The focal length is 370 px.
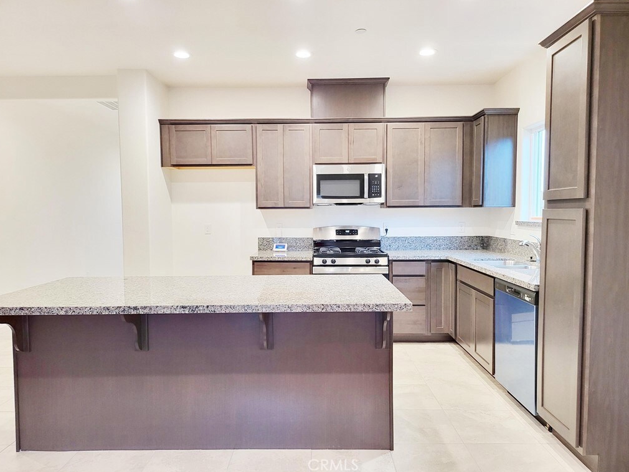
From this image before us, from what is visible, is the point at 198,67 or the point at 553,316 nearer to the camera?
the point at 553,316

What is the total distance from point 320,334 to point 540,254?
1360 mm

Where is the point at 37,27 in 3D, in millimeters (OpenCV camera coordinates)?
(-2077, -1568, 2756)

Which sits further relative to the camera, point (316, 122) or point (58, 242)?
point (58, 242)

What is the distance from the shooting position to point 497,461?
197cm

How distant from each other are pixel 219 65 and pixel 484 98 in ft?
9.39

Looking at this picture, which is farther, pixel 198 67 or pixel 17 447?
pixel 198 67

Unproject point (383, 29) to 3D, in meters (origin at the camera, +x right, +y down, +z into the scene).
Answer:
(0.53, -1.58, 2.81)

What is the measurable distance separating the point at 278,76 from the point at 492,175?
238 centimetres

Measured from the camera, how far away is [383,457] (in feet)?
6.47

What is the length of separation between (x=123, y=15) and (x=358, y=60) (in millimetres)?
1931

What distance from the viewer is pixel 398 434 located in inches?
86.3

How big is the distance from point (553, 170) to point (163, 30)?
9.42 feet

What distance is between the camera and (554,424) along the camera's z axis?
2080 millimetres

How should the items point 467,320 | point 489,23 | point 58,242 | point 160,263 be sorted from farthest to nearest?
point 58,242 > point 160,263 > point 467,320 > point 489,23

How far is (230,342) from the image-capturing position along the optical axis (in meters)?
2.00

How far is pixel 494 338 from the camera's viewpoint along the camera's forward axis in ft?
9.09

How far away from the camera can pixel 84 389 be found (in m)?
2.02

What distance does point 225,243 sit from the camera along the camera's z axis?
14.2 ft

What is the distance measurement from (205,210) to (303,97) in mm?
1709

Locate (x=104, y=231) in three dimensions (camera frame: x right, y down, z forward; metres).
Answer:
(-2.96, -0.06, 5.18)

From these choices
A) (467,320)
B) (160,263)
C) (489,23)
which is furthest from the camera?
(160,263)

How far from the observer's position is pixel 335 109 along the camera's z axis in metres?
3.96
